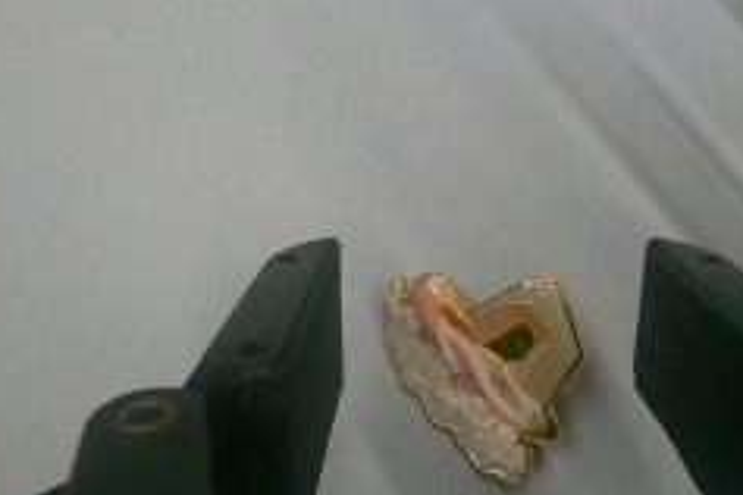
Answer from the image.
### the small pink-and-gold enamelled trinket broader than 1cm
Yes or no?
Yes.

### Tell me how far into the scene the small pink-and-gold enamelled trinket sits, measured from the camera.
The small pink-and-gold enamelled trinket sits about 11cm away.

